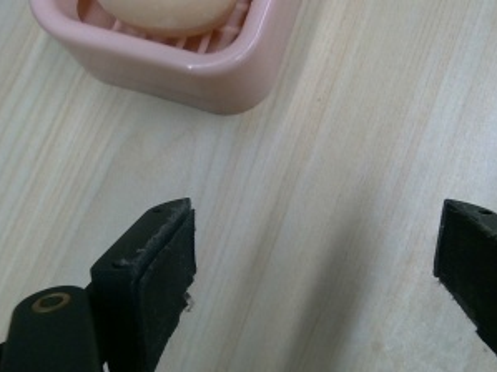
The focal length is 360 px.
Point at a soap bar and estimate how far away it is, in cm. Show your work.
Position in the image: (170, 19)
Endpoints: (117, 18), (226, 18)
Apparent size = 226 - 117 = 109 px
Real size: about 3.7 cm
Distance = focal length * real size / apparent size = 360 * 3.7 / 109 = 12.2 cm
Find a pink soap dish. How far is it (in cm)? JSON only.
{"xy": [210, 70], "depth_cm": 11.7}
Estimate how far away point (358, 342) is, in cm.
13.5
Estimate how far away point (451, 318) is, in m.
0.135
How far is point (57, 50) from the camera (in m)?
0.153
